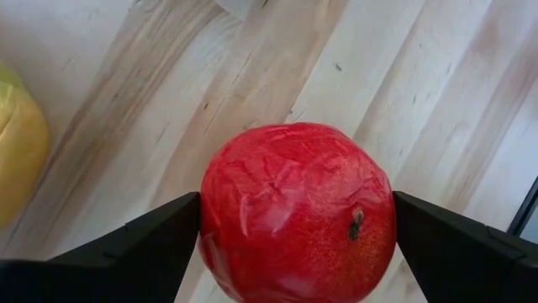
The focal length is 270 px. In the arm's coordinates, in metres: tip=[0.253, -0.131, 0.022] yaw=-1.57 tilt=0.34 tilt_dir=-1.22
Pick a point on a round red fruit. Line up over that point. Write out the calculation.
Round red fruit: at (293, 209)
Going straight down, the gripper lands at: (296, 201)
Gap right in the picture ≈ -0.012 m
Gap up in the picture ≈ 0.010 m, ignoring height (the point only appears below the landing spot because of the viewpoint)
Picture right, in the arm's axes = (cos(yaw), sin(yaw)) = (cos(-1.57), sin(-1.57)) = (0.001, -1.000)
Picture up, in the arm's axes = (-sin(yaw), cos(yaw)) = (1.000, 0.001)
Move = gap right × picture right + gap up × picture up = -0.012 × (0.001, -1.000) + 0.010 × (1.000, 0.001) = (0.010, 0.012) m
Target = tip + move = (0.253, -0.131) + (0.010, 0.012) = (0.263, -0.119) m
Length of the move = √(0.010² + 0.012²) = 0.016 m
Lined up before moving (within 0.02 m)? 0.016 < 0.02, so yes
